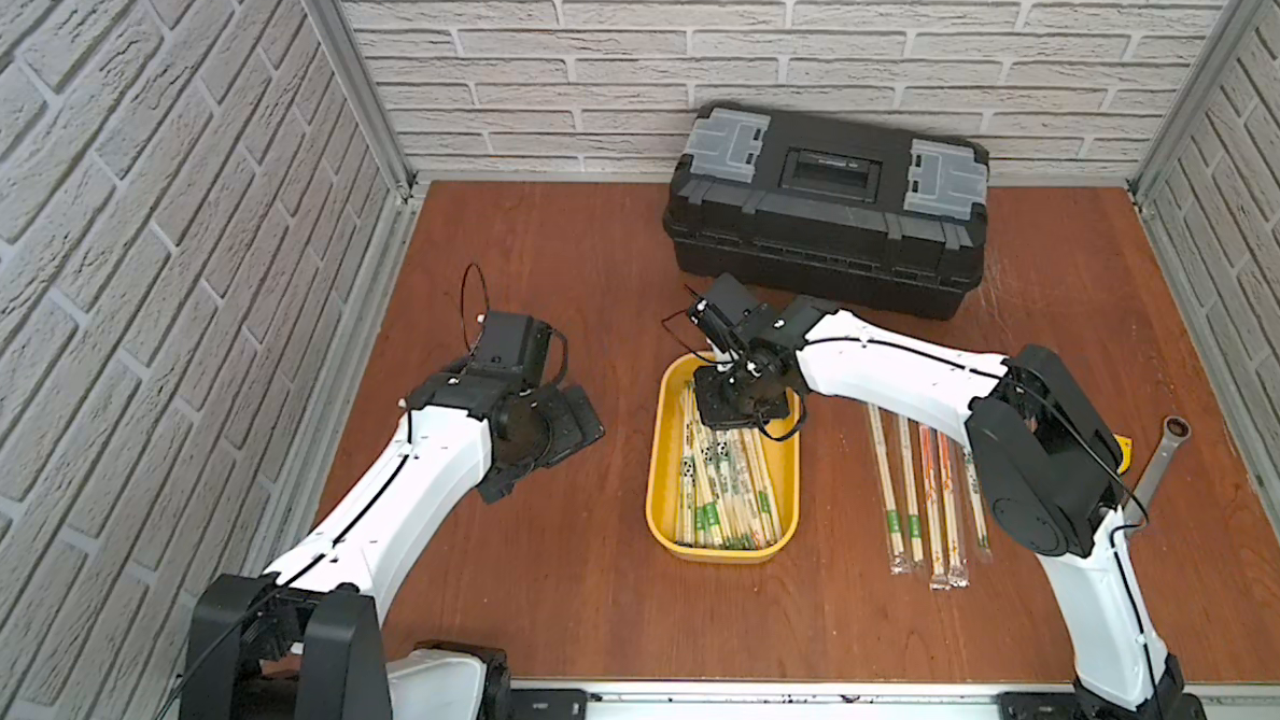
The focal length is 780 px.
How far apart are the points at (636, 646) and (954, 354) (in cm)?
47.5
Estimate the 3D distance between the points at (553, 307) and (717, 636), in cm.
48.2
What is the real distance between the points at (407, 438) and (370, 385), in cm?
50.6
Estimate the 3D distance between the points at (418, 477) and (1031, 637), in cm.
65.3
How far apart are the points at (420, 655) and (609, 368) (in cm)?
43.3
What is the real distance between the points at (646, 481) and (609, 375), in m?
0.200
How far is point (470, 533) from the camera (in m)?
0.882
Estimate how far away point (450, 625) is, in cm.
82.0
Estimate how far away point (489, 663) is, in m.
0.658
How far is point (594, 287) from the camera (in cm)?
110.0
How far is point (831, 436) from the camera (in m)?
0.963
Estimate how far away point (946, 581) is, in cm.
85.0
